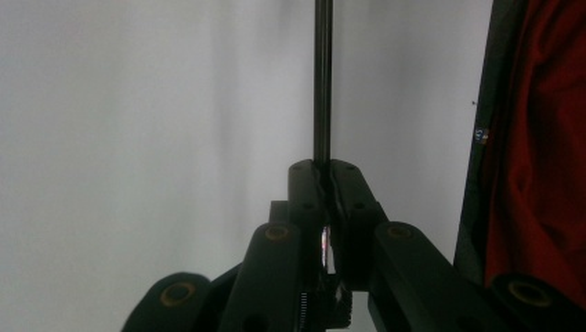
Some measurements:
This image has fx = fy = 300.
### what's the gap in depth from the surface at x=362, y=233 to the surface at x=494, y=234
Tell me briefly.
Approximately 0.157 m.

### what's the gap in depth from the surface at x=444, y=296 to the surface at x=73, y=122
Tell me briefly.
Approximately 0.097 m.

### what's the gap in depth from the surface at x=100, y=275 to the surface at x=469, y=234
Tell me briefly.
Approximately 0.090 m.

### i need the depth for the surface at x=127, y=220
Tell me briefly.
Maybe 0.153 m.

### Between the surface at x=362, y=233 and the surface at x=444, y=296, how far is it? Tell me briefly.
roughly 0.026 m

